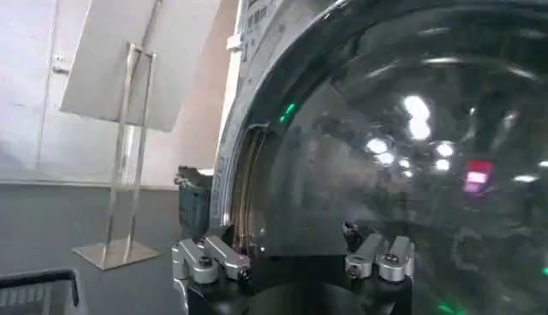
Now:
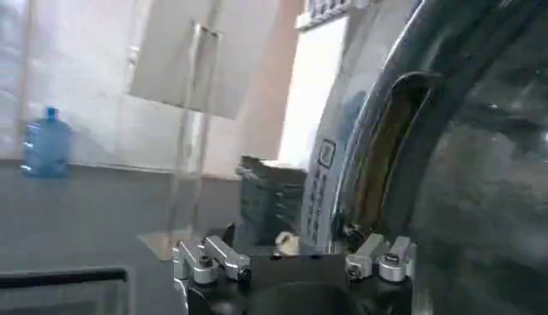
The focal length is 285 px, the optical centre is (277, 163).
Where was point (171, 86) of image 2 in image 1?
[107, 102]
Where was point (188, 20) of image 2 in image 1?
[124, 43]
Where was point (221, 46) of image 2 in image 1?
[155, 66]
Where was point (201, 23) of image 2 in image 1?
[136, 46]
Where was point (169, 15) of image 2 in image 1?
[103, 38]
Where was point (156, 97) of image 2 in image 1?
[91, 113]
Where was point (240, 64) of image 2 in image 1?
[174, 83]
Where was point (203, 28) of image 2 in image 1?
[137, 50]
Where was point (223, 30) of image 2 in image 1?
[157, 49]
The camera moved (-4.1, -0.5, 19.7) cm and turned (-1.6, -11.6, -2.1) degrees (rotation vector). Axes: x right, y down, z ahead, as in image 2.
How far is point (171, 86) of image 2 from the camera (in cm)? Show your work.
Same point in image 1: (107, 102)
Lens distortion: small
Corrected for the turn = (107, 102) rotated by (1.6, 11.6, 2.1) degrees = (179, 95)
Shift in y = 95 - 86 = 9 px, too small to triangulate
Depth: about 126.8 cm
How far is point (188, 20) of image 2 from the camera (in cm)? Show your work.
Same point in image 1: (124, 43)
Lens distortion: small
Corrected for the turn = (124, 43) rotated by (1.6, 11.6, 2.1) degrees = (195, 39)
Shift in y = 39 - 20 = 19 px
Pixels from centre = 39 - 163 = -124 px
Depth = (focal length * move down - pixels from centre * move ahead) / shift = (285 * (-0.5) - (-124) * 19.7) / 19 = (-142.5 - (-2442.8)) / 19 = 2300.3 / 19 = 121.1 cm
